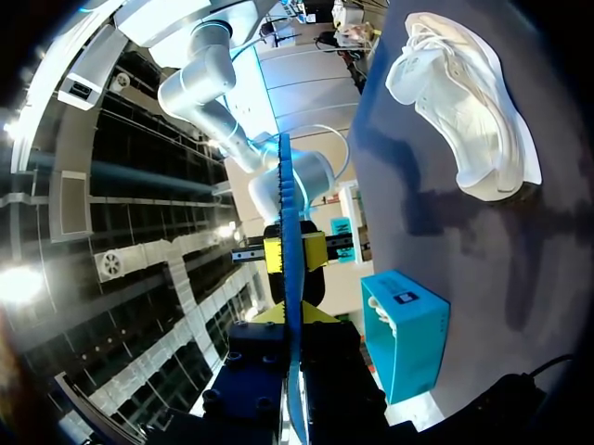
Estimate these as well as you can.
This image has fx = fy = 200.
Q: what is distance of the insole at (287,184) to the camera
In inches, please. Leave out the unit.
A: 3.9
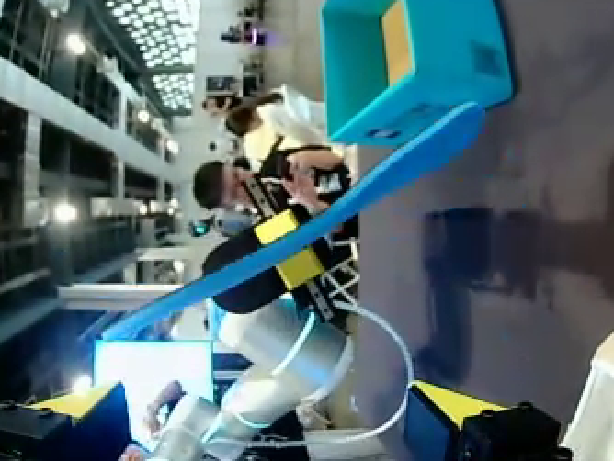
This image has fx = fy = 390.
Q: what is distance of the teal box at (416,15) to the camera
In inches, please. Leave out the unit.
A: 14.4
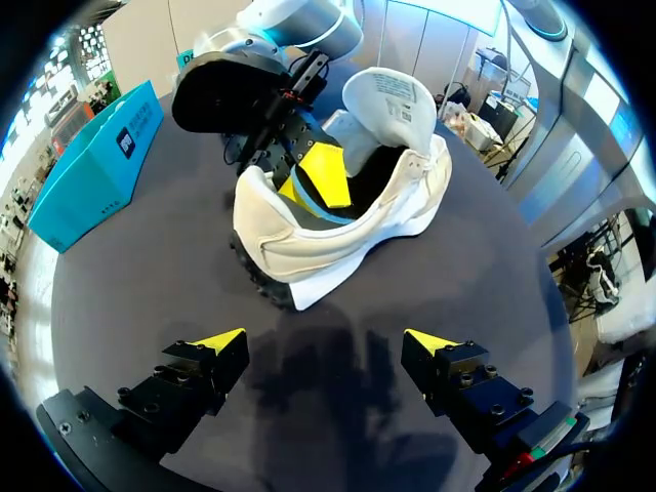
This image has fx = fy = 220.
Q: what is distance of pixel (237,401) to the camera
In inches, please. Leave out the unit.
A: 6.0
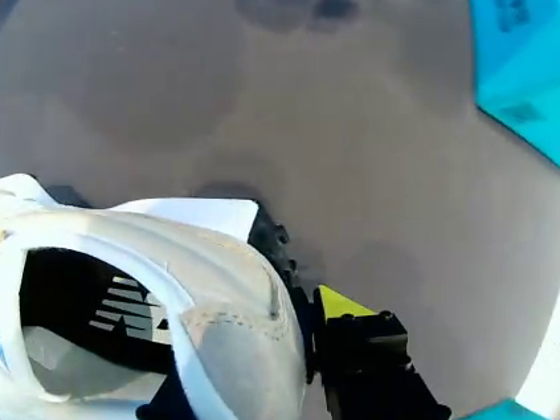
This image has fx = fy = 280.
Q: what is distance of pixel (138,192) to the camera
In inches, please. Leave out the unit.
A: 7.5
